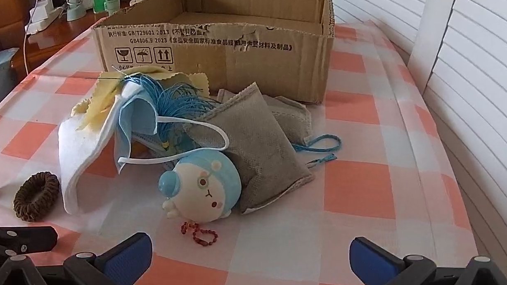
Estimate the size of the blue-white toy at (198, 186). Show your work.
Physical size: about 4.6 cm
Endpoints: (167, 196), (238, 175)
Size in pixels = sqrt((238 - 167)^2 + (196 - 175)^2) = 74 px
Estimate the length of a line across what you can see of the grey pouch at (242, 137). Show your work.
Physical size: about 7.7 cm
Endpoints: (221, 104), (279, 197)
Size in pixels = sqrt((279 - 221)^2 + (197 - 104)^2) = 110 px
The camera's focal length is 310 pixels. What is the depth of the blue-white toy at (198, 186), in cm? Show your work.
Depth = focal length * physical size / size in pixels = 310 * 4.6 / 74 = 19.3 cm
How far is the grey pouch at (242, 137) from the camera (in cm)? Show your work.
Depth = focal length * physical size / size in pixels = 310 * 7.7 / 110 = 21.7 cm
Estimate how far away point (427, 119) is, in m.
0.29
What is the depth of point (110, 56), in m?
0.29
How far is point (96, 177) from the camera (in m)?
0.23
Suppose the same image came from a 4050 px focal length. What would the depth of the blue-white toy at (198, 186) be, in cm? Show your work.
Depth = focal length * physical size / size in pixels = 4050 * 4.6 / 74 = 251.8 cm
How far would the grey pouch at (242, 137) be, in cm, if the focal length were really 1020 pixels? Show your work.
Depth = focal length * physical size / size in pixels = 1020 * 7.7 / 110 = 71.4 cm
